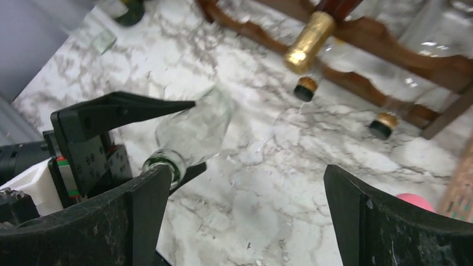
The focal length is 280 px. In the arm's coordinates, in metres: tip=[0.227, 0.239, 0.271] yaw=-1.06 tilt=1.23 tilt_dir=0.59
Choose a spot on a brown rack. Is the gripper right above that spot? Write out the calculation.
Brown rack: pixel (458, 73)
Going straight down, the gripper lands at: (296, 211)
Error right in the picture ≈ 0.168 m
Error up in the picture ≈ 0.106 m
Picture right, in the arm's axes = (cos(yaw), sin(yaw)) = (cos(-1.06), sin(-1.06)) = (0.489, -0.872)
Picture up, in the arm's axes = (-sin(yaw), cos(yaw)) = (0.872, 0.489)
Move = error right × picture right + error up × picture up = 0.168 × (0.489, -0.872) + 0.106 × (0.872, 0.489) = (0.175, -0.095) m
New position = tip + move = (0.227, 0.239) + (0.175, -0.095) = (0.402, 0.144) m
Distance to move = √(0.175² + (-0.095)²) = 0.199 m
Lined up (within 0.02 m)? 0.199 ≥ 0.02, so no
